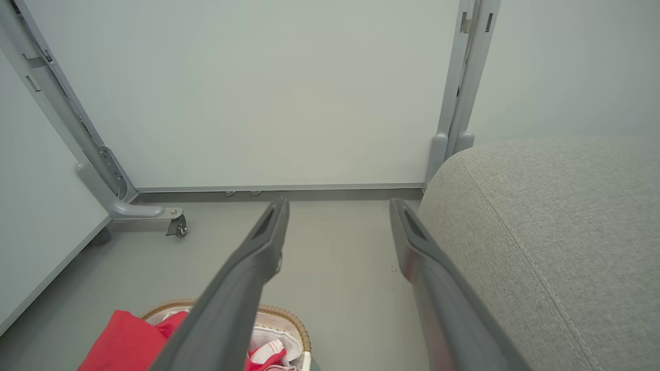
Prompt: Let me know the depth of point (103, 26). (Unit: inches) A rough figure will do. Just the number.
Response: 21

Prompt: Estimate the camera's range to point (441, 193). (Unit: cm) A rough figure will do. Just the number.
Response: 39

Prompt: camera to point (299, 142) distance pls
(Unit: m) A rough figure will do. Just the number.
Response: 0.70

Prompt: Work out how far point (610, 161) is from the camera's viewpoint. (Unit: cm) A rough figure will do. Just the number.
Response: 30

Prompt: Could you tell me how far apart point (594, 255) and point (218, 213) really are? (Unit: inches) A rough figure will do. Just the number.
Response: 33

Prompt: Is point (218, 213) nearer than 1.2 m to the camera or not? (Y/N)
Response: Y

